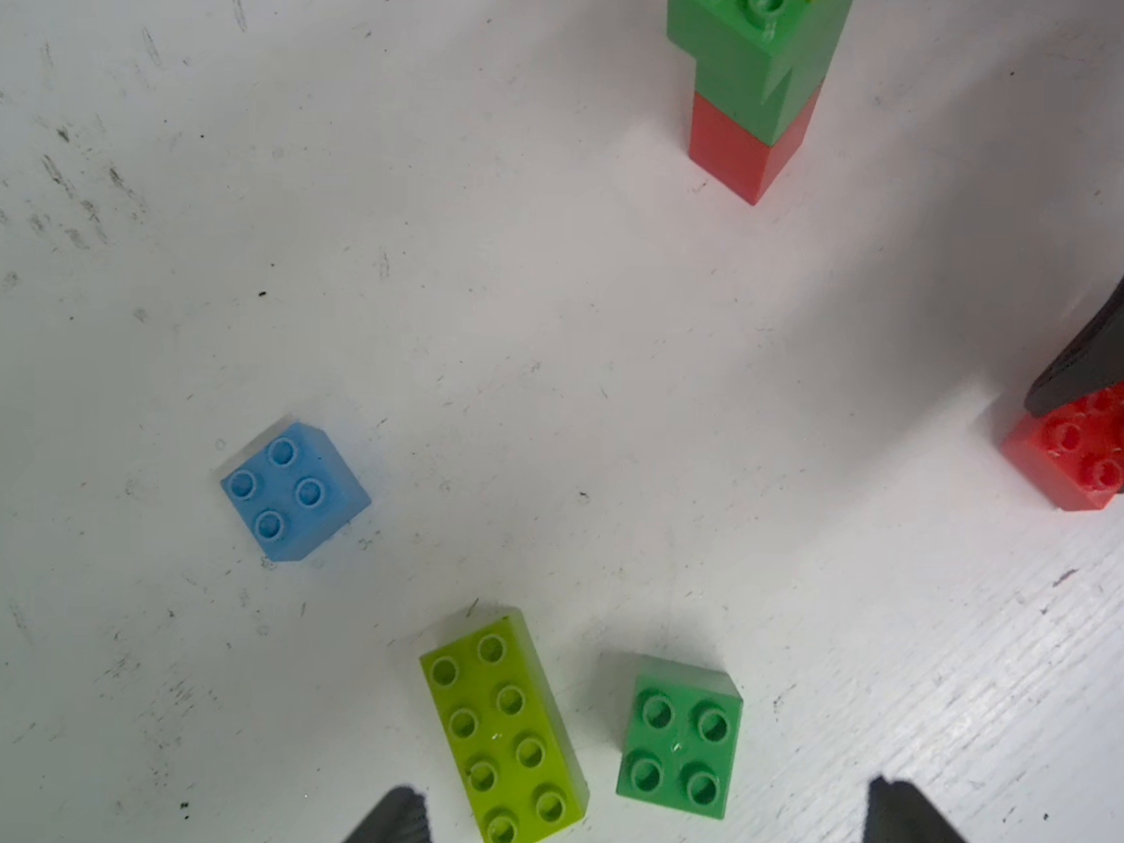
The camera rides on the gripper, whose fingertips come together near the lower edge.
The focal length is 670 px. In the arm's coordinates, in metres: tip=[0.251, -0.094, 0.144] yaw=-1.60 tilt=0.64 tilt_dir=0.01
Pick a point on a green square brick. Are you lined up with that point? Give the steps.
Green square brick: at (681, 742)
Spot straight below the gripper: (666, 690)
Error right in the picture ~ 0.003 m
Error up in the picture ~ -0.014 m
Picture right, in the arm's axes = (cos(yaw), sin(yaw)) = (cos(-1.60), sin(-1.60)) = (-0.029, -1.000)
Picture up, in the arm's axes = (-sin(yaw), cos(yaw)) = (1.000, -0.029)
Move = error right * picture right + error up * picture up = 0.003 * (-0.029, -1.000) + (-0.014) * (1.000, -0.029) = (-0.014, -0.003) m
New position = tip + move = (0.251, -0.094) + (-0.014, -0.003) = (0.237, -0.097) m
Length of the move = sqrt((-0.014)**2 + (-0.003)**2) = 0.014 m
Lined up (within 0.02 m)? 0.014 < 0.02, so yes
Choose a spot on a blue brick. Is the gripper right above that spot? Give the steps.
Blue brick: at (292, 489)
Spot straight below the gripper: (666, 690)
Error right in the picture ~ -0.125 m
Error up in the picture ~ 0.056 m
Picture right, in the arm's axes = (cos(yaw), sin(yaw)) = (cos(-1.60), sin(-1.60)) = (-0.029, -1.000)
Picture up, in the arm's axes = (-sin(yaw), cos(yaw)) = (1.000, -0.029)
Move = error right * picture right + error up * picture up = -0.125 * (-0.029, -1.000) + 0.056 * (1.000, -0.029) = (0.060, 0.123) m
New position = tip + move = (0.251, -0.094) + (0.060, 0.123) = (0.311, 0.029) m
Length of the move = sqrt(0.060**2 + 0.123**2) = 0.137 m
Lined up (within 0.02 m)? 0.137 >= 0.02, so no
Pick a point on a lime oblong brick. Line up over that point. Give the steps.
Lime oblong brick: at (503, 735)
Spot straight below the gripper: (666, 690)
Error right in the picture ~ -0.052 m
Error up in the picture ~ -0.017 m
Picture right, in the arm's axes = (cos(yaw), sin(yaw)) = (cos(-1.60), sin(-1.60)) = (-0.029, -1.000)
Picture up, in the arm's axes = (-sin(yaw), cos(yaw)) = (1.000, -0.029)
Move = error right * picture right + error up * picture up = -0.052 * (-0.029, -1.000) + (-0.017) * (1.000, -0.029) = (-0.015, 0.052) m
New position = tip + move = (0.251, -0.094) + (-0.015, 0.052) = (0.236, -0.042) m
Length of the move = sqrt((-0.015)**2 + 0.052**2) = 0.054 m
Lined up already (within 0.02 m)? 0.054 >= 0.02, so no
